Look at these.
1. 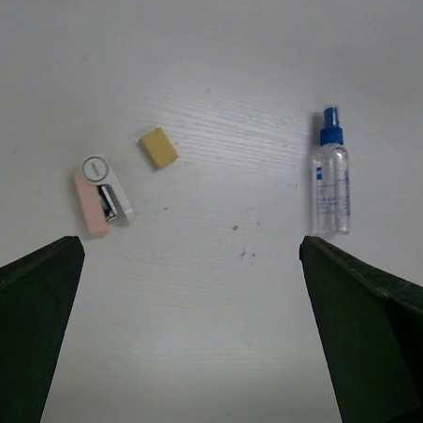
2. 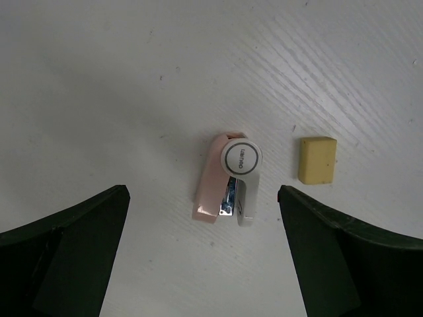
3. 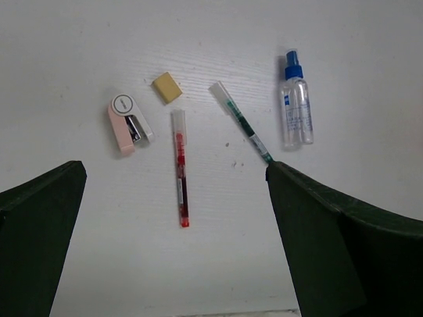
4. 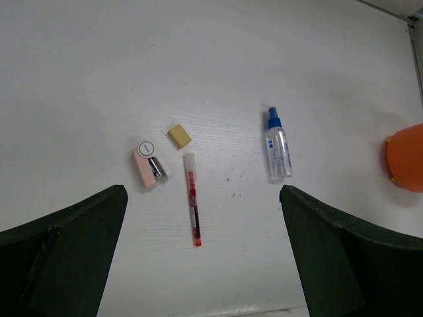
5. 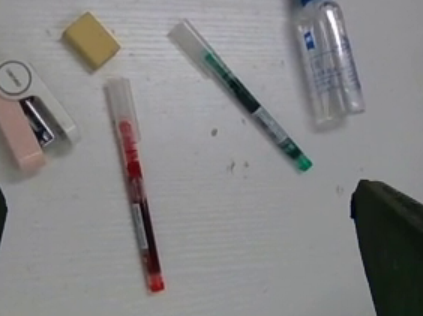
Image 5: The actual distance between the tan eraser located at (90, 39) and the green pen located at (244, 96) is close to 11.4 centimeters.
